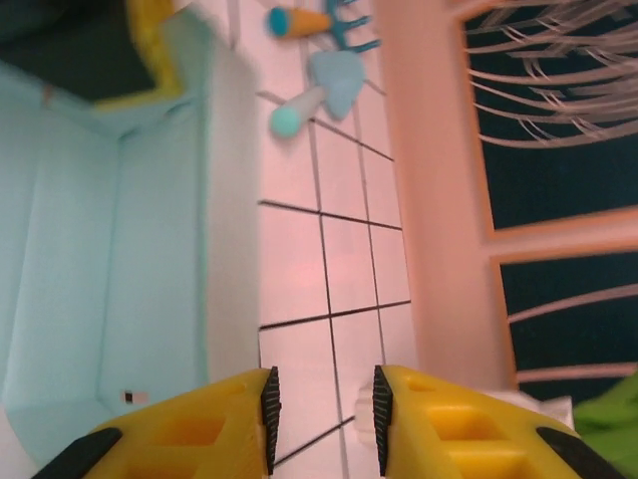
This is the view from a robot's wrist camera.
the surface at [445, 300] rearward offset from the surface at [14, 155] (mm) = 362
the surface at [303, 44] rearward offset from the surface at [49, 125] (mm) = 215
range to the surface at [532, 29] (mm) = 513
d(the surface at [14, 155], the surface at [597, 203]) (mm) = 545
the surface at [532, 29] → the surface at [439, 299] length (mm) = 375
